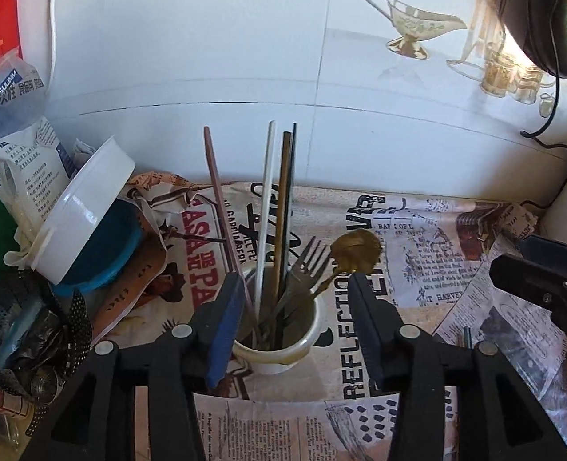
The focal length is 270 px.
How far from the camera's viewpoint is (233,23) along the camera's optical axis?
220 mm

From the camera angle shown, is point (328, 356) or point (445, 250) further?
point (445, 250)

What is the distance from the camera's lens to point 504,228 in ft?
1.302

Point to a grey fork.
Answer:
(307, 262)

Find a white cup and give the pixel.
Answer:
(292, 346)

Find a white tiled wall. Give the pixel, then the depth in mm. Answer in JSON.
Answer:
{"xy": [251, 57], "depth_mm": 251}

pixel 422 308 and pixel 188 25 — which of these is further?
pixel 422 308

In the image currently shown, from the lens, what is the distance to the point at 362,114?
302 millimetres

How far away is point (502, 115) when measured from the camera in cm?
27.8

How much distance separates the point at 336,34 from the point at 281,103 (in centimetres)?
10.4

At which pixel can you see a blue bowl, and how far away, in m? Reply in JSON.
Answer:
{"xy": [113, 247], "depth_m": 0.286}

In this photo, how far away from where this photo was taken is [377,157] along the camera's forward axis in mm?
350

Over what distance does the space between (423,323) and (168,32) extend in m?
0.461

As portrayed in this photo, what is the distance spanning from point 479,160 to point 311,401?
1.360 feet

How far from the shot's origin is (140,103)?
28.4 cm

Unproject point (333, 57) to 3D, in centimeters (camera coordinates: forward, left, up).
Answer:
(25.0, -5.2, 18.7)

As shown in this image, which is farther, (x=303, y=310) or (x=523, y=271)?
(x=303, y=310)

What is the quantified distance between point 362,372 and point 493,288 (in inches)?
10.27

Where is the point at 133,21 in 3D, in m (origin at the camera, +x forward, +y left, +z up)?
(0.203, 0.173, 0.226)

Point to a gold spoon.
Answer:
(356, 253)

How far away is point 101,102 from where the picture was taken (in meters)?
0.275

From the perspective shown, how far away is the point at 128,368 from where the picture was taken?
66mm
